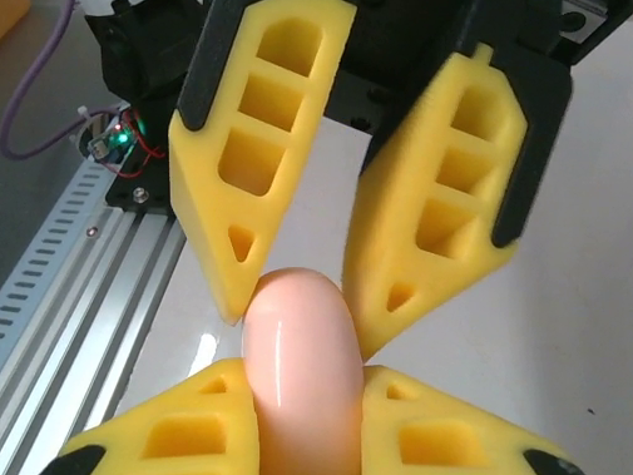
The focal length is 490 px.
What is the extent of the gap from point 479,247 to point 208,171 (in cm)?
5.0

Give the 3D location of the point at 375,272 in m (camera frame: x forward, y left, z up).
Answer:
(0.090, -0.011, -0.006)

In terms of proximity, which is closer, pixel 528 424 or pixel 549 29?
pixel 549 29

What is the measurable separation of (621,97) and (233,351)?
0.435m

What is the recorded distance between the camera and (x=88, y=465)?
2.33 inches

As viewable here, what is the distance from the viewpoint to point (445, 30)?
107 mm

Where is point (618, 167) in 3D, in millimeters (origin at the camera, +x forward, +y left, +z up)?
(420, -258, 60)

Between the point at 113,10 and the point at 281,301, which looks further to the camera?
the point at 113,10

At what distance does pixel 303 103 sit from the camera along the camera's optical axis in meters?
0.084

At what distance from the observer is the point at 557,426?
0.979 feet

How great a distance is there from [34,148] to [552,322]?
483mm

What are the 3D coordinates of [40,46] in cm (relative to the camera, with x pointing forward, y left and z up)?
(60.2, 35.0, 24.2)

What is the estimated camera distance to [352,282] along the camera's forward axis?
96mm

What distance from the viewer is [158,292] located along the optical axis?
0.375 m

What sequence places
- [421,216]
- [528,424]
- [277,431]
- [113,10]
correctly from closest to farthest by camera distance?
[277,431] < [421,216] < [528,424] < [113,10]

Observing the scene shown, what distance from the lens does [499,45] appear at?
0.307 feet

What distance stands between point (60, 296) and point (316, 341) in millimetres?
359

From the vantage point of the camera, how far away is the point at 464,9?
100 millimetres

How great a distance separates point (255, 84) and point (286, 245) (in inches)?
12.16

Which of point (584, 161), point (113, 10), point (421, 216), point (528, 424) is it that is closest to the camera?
point (421, 216)

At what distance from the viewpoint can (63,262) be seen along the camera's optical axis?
397 mm

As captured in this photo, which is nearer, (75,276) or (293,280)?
(293,280)

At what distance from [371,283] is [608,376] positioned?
0.294 m
